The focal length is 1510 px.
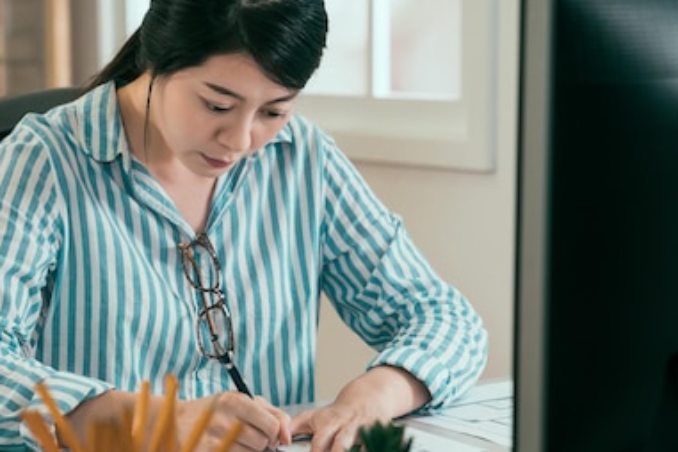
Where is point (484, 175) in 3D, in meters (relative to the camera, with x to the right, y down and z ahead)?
(0.25, -0.09, 2.61)

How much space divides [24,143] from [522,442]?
2.95ft

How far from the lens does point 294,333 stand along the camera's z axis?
1.83 metres

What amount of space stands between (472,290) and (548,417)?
1.70 metres

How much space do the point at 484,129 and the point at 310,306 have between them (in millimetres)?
806

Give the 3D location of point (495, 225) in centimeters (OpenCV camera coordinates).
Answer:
(27, 0, 258)

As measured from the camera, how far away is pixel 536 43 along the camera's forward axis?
0.90 metres

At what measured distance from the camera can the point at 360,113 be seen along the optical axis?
2.94 meters

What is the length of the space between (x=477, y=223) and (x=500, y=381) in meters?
0.79

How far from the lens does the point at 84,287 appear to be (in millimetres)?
1689

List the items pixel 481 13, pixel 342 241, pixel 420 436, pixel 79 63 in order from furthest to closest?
pixel 79 63
pixel 481 13
pixel 342 241
pixel 420 436

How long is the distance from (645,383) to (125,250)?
2.74ft

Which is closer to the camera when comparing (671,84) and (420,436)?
(671,84)

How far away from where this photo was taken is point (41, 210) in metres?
1.64

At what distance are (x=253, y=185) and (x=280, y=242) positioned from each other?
0.25 ft

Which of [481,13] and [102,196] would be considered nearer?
[102,196]

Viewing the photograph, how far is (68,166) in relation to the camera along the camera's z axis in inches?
66.5

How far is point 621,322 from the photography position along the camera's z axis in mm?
968

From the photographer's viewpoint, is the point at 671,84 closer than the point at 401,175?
Yes

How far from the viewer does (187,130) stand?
65.1 inches

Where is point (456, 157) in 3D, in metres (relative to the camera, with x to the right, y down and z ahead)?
(0.20, -0.12, 2.64)

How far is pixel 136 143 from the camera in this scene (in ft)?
5.75

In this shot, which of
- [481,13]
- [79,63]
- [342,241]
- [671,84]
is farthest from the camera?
[79,63]
